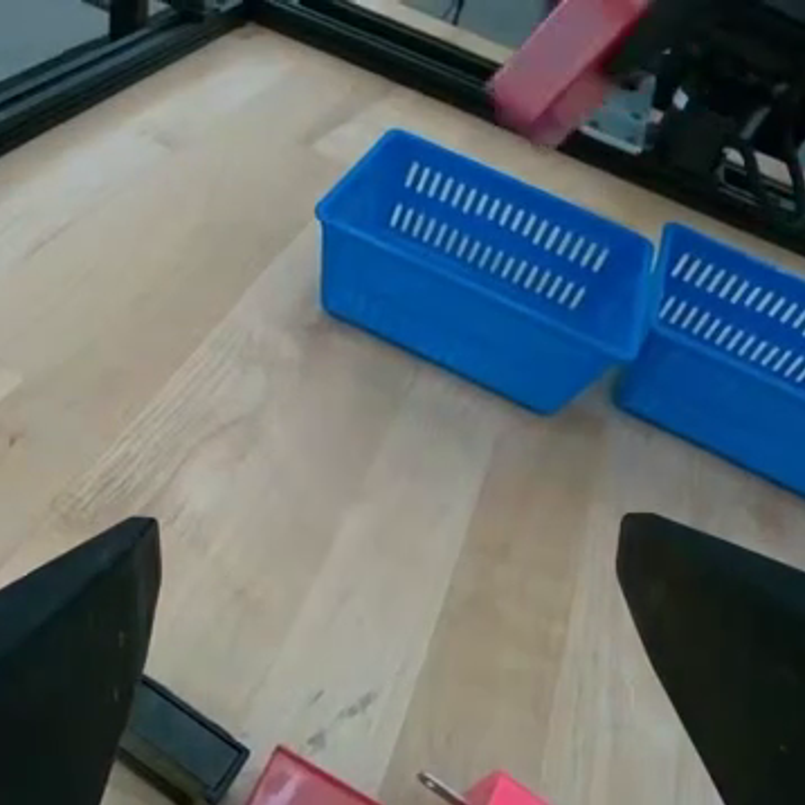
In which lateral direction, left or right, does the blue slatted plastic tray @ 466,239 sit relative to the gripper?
right
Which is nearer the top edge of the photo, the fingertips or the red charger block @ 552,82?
the red charger block @ 552,82
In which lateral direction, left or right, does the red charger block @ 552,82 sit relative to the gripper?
right
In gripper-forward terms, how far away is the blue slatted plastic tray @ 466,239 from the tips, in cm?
32.1 cm
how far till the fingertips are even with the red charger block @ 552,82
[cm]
19.9 cm
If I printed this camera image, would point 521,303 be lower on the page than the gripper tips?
no
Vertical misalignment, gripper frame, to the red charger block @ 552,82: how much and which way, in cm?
up: 7.9 cm
